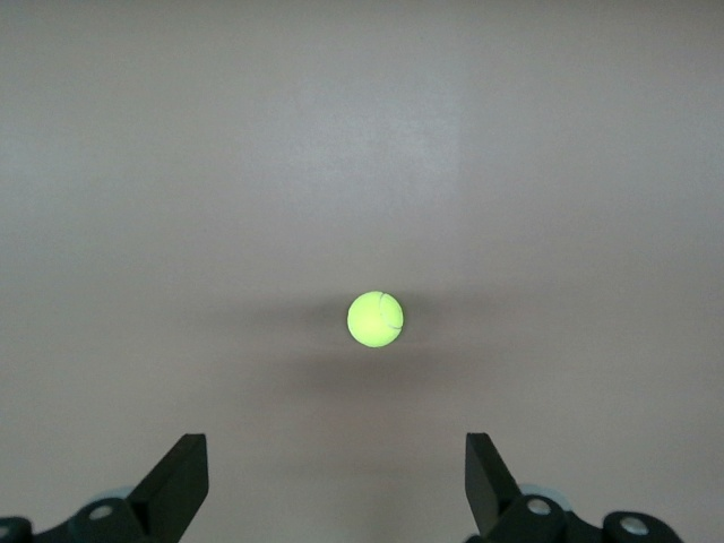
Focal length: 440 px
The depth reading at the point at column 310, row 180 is 20.7 inches.
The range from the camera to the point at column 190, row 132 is 20.4 inches.
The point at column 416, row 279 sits 21.4 inches from the camera.
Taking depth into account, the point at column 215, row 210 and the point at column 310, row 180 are 4.8 inches apart.
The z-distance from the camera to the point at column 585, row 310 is 21.6 inches.
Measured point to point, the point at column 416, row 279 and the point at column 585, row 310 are 8.5 inches apart.
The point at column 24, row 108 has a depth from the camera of 20.4 inches.
